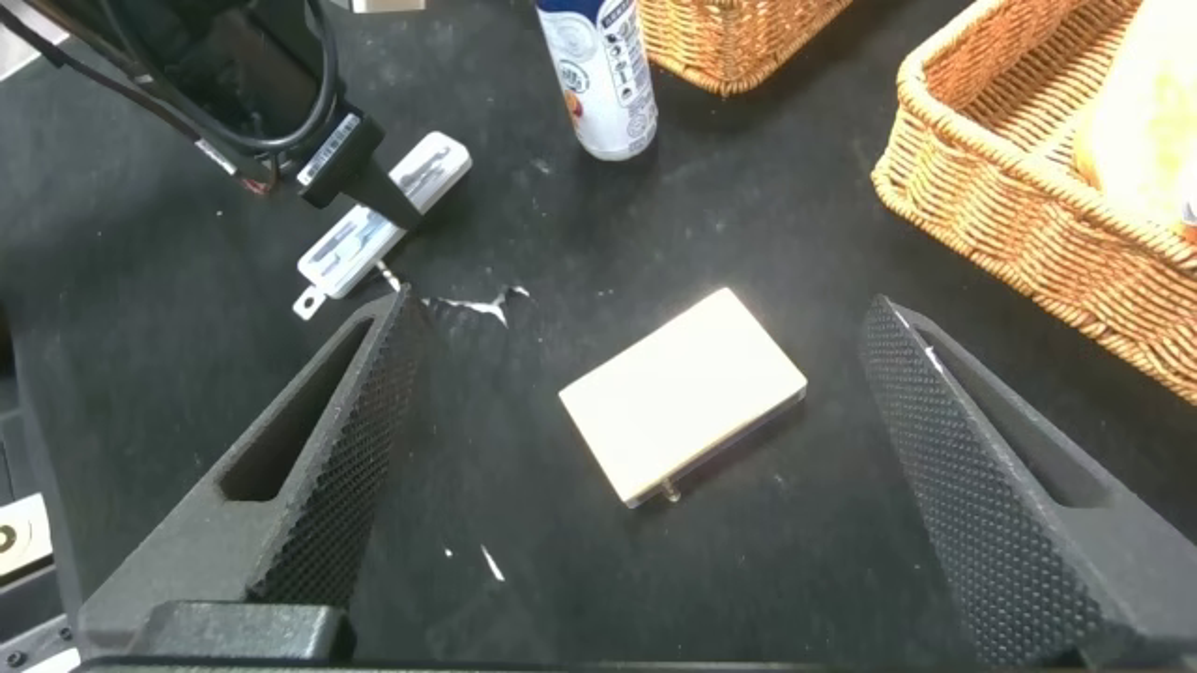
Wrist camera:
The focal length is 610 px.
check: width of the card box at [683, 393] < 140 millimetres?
yes
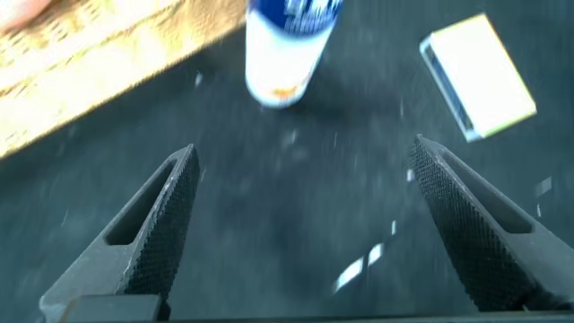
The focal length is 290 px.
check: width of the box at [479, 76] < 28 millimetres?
no
